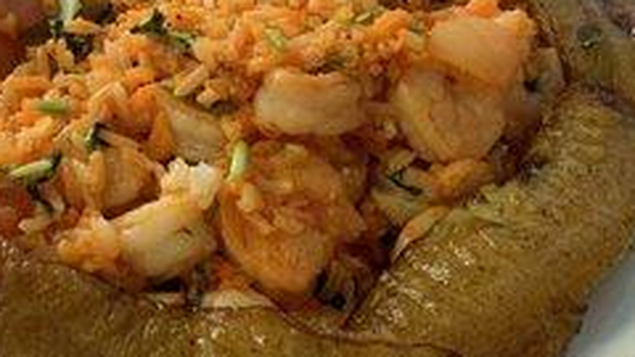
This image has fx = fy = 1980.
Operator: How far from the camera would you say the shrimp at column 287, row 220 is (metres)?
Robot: 0.449 metres.
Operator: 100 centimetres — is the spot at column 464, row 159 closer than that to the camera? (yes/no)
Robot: Yes.
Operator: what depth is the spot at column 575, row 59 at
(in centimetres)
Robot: 48.7 centimetres.
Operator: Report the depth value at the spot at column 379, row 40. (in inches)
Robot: 18.5 inches.
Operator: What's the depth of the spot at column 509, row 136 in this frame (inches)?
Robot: 18.8 inches.
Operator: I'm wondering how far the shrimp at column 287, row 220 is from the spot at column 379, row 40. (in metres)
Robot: 0.051 metres.
